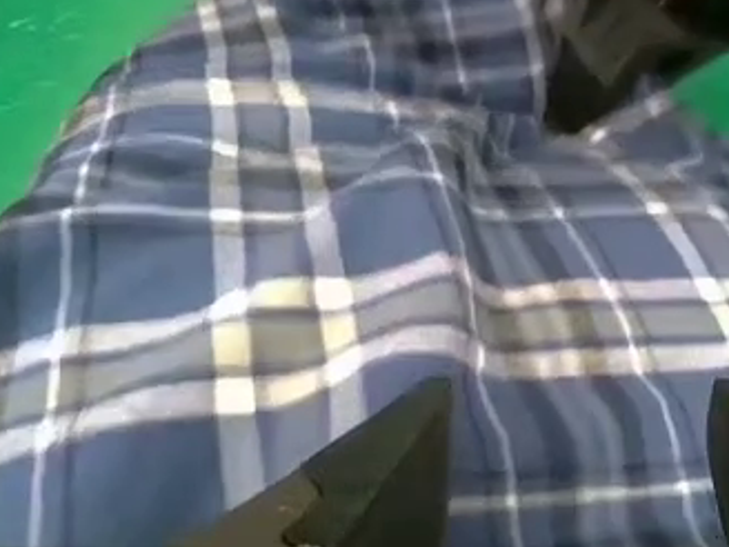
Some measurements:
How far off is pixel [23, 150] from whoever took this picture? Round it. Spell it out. Twenty-eight centimetres.
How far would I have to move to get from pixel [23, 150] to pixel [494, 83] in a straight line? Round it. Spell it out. Seventeen centimetres.
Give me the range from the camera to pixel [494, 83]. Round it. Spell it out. Twenty-four centimetres.
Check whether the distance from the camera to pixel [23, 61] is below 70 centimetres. Yes.
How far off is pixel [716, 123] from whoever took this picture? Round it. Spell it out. Twenty-seven centimetres.
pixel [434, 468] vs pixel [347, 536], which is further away Pixel [434, 468].
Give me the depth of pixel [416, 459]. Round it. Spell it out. Eight centimetres.
